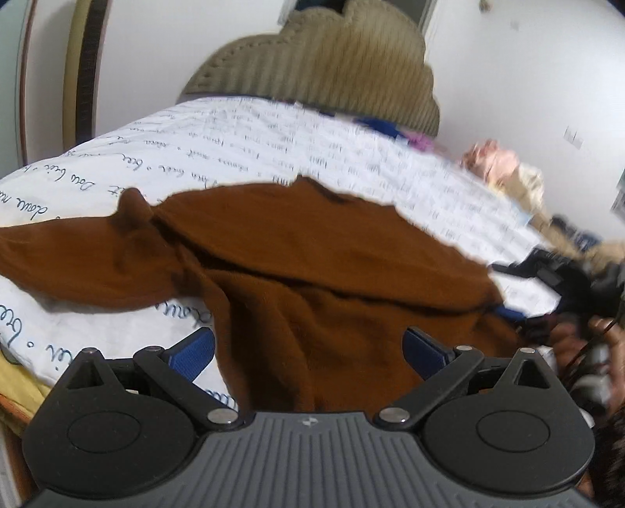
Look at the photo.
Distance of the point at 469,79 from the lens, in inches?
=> 73.5 inches.
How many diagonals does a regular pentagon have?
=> A regular pentagon has five diagonals.
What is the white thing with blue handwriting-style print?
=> It is a sheet or cover spread over the bed.
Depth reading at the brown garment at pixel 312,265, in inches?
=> 11.0 inches.
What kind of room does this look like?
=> It looks like a bedroom with white walls.
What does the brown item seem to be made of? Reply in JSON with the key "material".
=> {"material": "fabric"}
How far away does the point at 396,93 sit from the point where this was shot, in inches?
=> 67.1 inches.
